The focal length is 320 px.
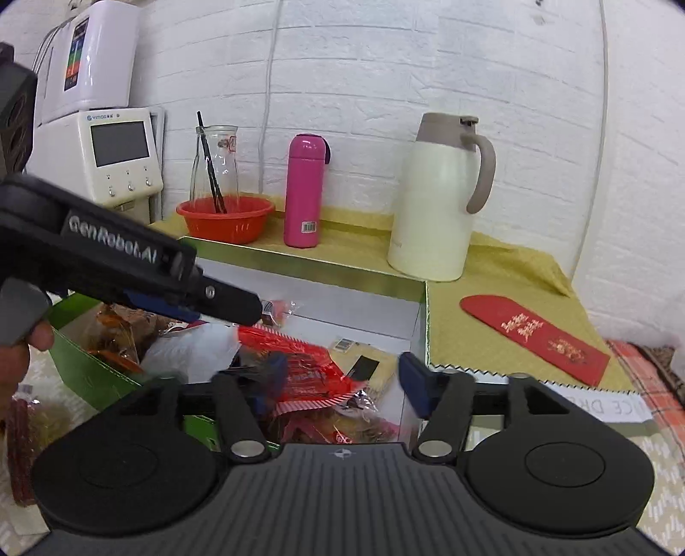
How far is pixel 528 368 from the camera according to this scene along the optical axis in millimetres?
289

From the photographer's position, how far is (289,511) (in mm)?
40

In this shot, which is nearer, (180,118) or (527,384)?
(527,384)

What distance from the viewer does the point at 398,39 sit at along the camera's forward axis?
1.512ft

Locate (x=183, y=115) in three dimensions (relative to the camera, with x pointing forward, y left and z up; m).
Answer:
(0.615, 0.381, 0.386)

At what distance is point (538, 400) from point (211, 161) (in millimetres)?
569

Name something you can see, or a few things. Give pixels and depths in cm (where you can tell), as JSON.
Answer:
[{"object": "red striped wrapper", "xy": [313, 377]}, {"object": "red envelope", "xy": [535, 338], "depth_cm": 34.2}]

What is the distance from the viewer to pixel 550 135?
1.487 ft

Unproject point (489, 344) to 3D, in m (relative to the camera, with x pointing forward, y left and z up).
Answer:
(0.329, -0.163, -0.075)

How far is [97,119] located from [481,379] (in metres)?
0.80

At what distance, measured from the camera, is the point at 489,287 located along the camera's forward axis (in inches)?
18.96

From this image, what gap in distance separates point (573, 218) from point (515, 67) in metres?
0.31

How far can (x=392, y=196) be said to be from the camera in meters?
0.58

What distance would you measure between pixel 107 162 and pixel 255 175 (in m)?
0.34

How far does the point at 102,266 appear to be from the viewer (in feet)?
0.28

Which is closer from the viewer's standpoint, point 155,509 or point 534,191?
point 155,509

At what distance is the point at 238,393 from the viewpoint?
78mm
